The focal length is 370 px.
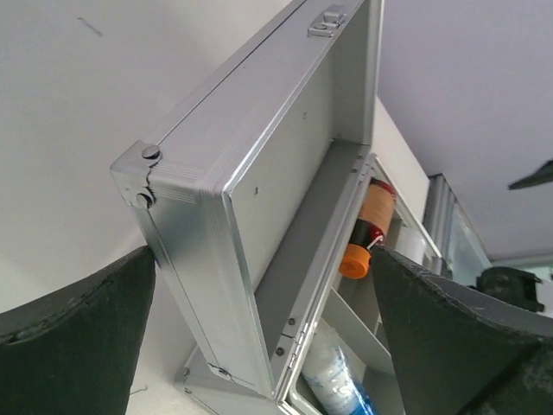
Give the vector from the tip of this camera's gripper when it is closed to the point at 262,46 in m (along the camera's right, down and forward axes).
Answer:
(-0.002, -0.093, 0.024)

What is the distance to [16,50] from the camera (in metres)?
0.269

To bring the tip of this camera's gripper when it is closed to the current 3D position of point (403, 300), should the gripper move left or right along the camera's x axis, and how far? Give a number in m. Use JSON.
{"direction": "right", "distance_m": 0.044}

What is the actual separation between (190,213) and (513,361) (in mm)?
86

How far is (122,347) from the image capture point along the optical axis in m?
0.111

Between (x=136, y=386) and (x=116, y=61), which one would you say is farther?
(x=116, y=61)

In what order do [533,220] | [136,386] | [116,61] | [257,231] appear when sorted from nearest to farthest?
[257,231]
[136,386]
[116,61]
[533,220]

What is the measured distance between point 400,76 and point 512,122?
22.6 centimetres

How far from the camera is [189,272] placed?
0.453 feet

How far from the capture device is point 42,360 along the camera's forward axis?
0.072 meters

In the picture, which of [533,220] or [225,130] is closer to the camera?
[225,130]

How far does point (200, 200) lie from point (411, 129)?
2.504 feet

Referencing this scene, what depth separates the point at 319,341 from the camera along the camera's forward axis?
284mm

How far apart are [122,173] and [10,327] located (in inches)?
2.04

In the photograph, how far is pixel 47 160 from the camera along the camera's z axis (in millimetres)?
267

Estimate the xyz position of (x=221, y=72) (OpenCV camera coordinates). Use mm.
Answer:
(-23, -56, 154)

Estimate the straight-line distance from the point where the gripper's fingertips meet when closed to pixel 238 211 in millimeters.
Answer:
66

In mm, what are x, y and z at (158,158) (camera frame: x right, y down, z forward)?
(-36, -15, 113)

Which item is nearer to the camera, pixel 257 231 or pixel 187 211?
pixel 187 211

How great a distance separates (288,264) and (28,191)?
18.9 cm

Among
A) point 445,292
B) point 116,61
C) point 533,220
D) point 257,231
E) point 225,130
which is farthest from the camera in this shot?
point 533,220

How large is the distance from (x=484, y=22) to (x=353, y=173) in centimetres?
47.0

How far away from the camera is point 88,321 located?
0.091 metres

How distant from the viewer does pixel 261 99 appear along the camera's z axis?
13.6 centimetres

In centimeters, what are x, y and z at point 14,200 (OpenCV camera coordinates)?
(-17.7, -0.5, 24.5)

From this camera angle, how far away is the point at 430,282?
4.04 inches

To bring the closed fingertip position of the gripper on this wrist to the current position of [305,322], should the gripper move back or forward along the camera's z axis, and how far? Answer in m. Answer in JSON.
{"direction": "forward", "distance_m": 0.097}
